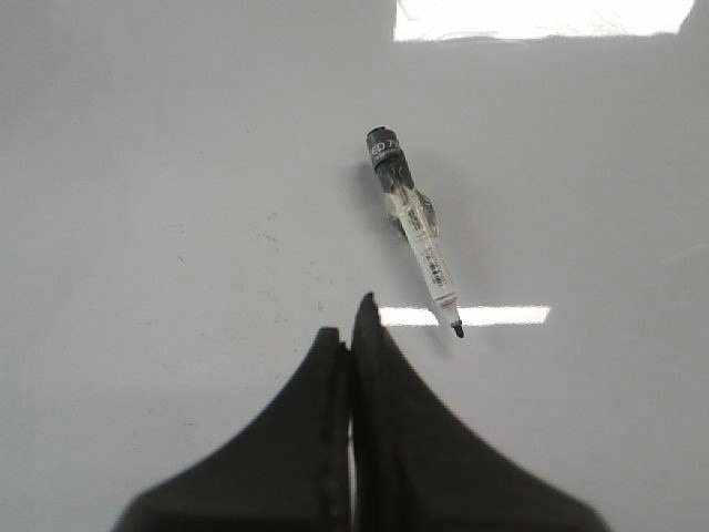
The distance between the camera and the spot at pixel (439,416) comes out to eight centimetres.
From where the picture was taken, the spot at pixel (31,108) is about thirty-six centimetres away.
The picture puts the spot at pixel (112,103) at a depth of thirty-six centimetres.
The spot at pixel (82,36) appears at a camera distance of thirty-seven centimetres.
